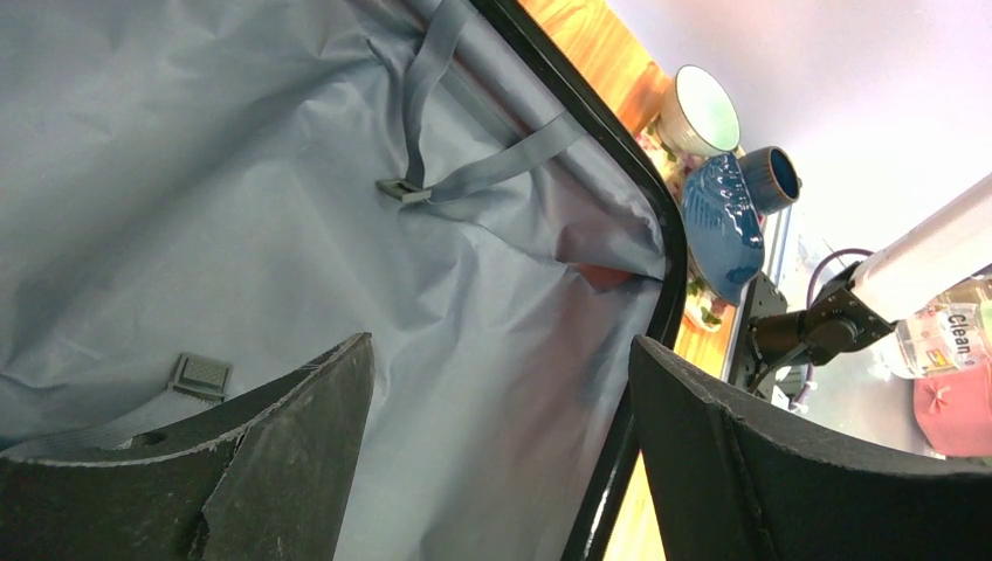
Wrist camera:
What's the left-right separation from the fingertips to the strap buckle at 201,374 (inches)? Use signs: + is left.
6.2

How far should I advance the hand so its fingertips are level with the strap buckle at 201,374 (inches)?
1.9

